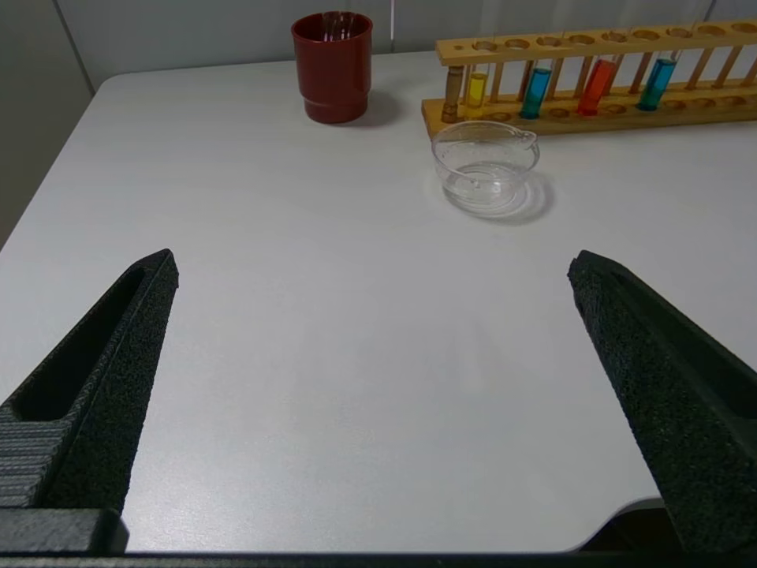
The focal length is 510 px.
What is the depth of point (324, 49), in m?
0.483
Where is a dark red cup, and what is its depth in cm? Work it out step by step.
Position in the image: (333, 61)
Opposite edges: (297, 67), (369, 69)
Size in pixels = √((369 - 297)² + (69 - 67)²) = 72 px
True size ≈ 7.3 cm
Distance = focal length × true size / size in pixels = 510 × 7.3 / 72 = 51.7 cm
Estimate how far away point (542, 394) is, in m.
0.306
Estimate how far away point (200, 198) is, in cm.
46.8
